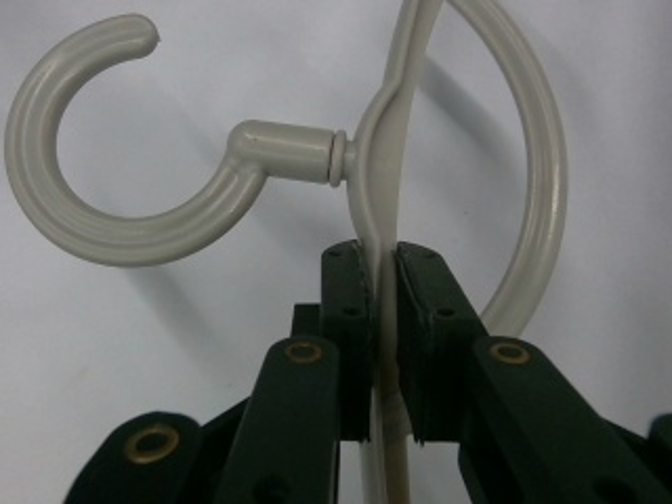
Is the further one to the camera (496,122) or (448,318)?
(496,122)

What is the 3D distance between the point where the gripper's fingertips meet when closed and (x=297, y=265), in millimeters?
45

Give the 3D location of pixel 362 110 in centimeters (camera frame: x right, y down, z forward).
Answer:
(0.9, -4.8, 15.5)

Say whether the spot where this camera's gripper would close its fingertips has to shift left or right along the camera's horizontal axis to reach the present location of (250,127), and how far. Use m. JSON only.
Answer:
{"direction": "left", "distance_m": 0.025}

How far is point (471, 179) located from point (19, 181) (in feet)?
0.395

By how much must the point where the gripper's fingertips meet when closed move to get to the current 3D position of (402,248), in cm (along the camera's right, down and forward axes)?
(0.5, -0.7, -1.3)

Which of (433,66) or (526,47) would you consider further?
(433,66)

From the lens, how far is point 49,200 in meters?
0.085

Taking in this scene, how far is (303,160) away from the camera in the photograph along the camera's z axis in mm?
86

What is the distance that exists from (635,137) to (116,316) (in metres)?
0.180

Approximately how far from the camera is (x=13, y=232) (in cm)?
16.8

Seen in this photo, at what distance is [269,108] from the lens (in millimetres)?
161

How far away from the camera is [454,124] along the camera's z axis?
150mm

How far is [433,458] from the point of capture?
0.135m

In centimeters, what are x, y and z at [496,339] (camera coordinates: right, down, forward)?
(2.6, 1.4, 7.3)

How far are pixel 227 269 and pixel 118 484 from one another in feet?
0.353

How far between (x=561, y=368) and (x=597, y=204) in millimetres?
52

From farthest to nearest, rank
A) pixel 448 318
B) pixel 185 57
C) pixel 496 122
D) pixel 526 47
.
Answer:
pixel 185 57 > pixel 496 122 > pixel 526 47 > pixel 448 318

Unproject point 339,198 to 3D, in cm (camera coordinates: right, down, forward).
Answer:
(0.1, -1.8, 15.3)

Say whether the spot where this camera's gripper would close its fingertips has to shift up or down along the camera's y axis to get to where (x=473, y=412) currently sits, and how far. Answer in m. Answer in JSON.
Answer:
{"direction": "down", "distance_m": 0.019}

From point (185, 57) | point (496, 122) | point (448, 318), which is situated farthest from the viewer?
point (185, 57)

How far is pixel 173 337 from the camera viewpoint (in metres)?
0.153

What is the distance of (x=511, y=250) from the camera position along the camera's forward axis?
0.142 m

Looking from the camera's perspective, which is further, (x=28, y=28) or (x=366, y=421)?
(x=28, y=28)

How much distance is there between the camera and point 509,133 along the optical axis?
14.7 cm

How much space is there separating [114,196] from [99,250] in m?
0.090
